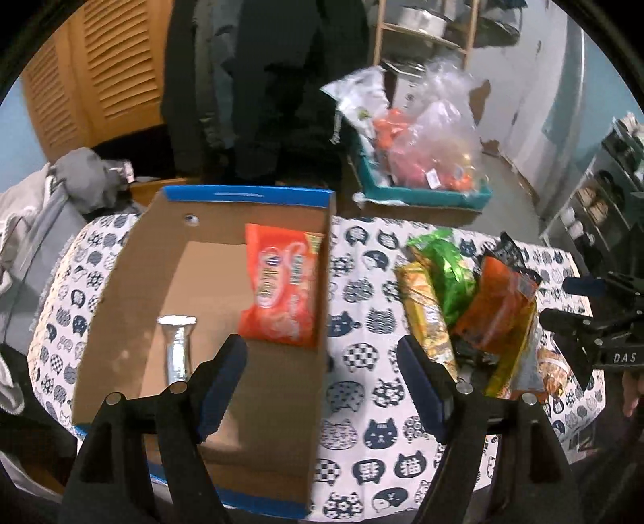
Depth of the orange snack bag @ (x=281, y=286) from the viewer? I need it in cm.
~27.1 cm
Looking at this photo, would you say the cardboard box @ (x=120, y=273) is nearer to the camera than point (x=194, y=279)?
Yes
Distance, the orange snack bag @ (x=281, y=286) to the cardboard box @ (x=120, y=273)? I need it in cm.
~18.8 cm
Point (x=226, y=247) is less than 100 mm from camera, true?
No
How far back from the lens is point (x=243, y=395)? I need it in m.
~0.244 m
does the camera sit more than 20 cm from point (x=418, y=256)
Yes
